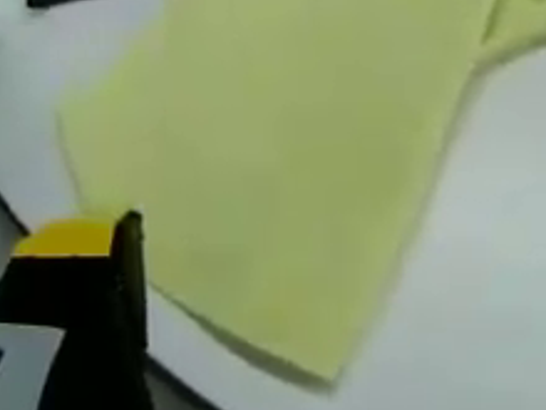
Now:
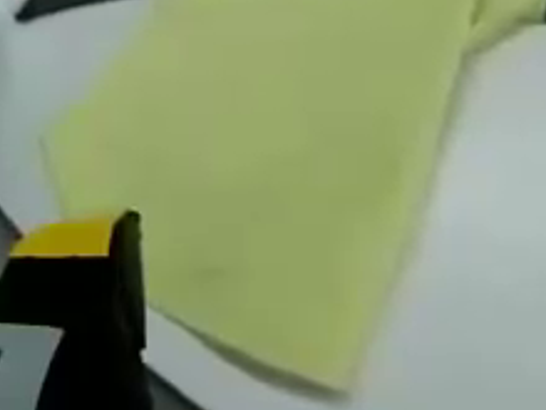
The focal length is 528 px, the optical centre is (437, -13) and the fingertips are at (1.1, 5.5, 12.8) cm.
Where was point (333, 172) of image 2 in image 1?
[341, 173]
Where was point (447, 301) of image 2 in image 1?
[446, 302]
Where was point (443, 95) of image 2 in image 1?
[450, 106]
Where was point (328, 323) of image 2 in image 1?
[328, 316]
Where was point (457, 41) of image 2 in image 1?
[468, 55]
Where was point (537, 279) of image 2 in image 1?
[536, 285]
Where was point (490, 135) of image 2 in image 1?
[499, 147]
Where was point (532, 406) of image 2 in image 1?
[522, 403]
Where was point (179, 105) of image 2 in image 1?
[190, 100]
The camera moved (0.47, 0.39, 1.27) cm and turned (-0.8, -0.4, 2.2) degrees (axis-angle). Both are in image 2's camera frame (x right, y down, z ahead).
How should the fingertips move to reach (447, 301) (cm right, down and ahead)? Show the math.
Match in image 1: (446, 302)
Lens distortion: too large to triangulate
Estimated depth ≈ 19.0 cm
Right of the camera ≈ 0.4 cm
Down from the camera ≈ 13.0 cm
From the fingertips = (right, down, depth) - fingertips = (0.4, 13.0, 19.0) - (1.1, 5.5, 12.8) = (-0.7, 7.5, 6.2) cm
Would the fingertips close on that exact spot? no
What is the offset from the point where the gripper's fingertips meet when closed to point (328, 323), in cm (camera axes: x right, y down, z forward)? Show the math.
Match in image 1: (328, 316)
Lens distortion: too large to triangulate
Estimated depth ≈ 18.8 cm
Right of the camera ≈ -4.6 cm
Down from the camera ≈ 14.3 cm
From the fingertips = (right, down, depth) - fingertips = (-4.6, 14.3, 18.8) - (1.1, 5.5, 12.8) = (-5.7, 8.8, 6.0) cm
Would the fingertips close on that exact spot? no
